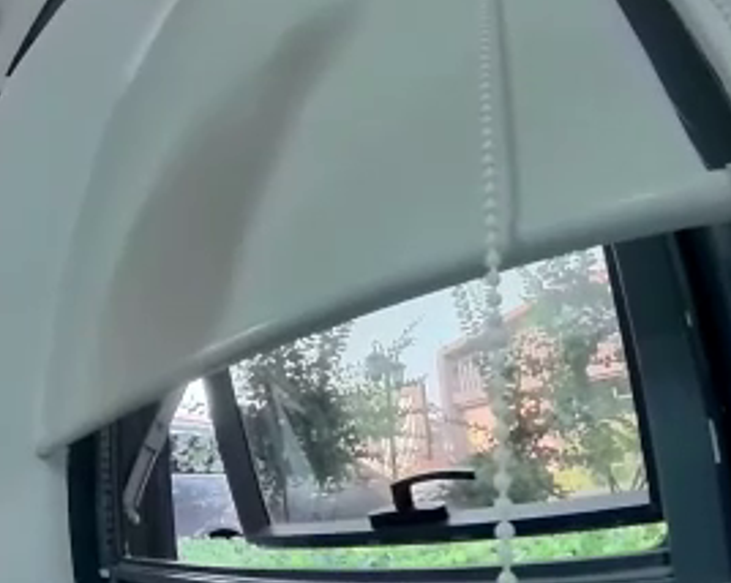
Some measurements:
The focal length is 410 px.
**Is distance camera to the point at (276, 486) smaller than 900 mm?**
Yes.

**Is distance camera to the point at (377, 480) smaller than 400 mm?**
No.

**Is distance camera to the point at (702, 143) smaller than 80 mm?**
No.

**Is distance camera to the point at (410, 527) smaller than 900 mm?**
Yes.

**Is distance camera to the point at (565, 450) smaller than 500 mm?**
Yes.

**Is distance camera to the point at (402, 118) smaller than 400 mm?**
Yes.

